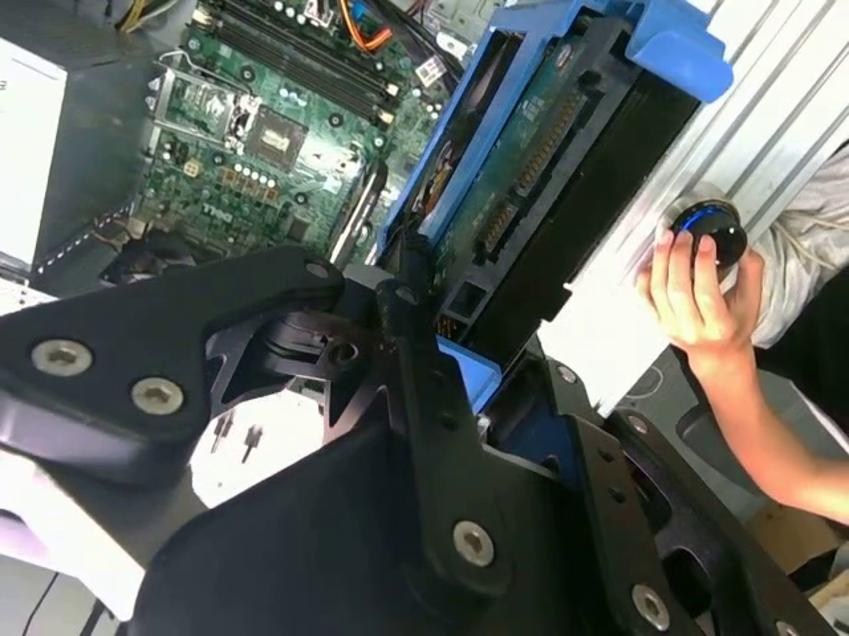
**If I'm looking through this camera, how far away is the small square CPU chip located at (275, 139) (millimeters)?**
433 mm

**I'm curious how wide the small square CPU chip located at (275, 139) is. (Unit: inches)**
1.6 in

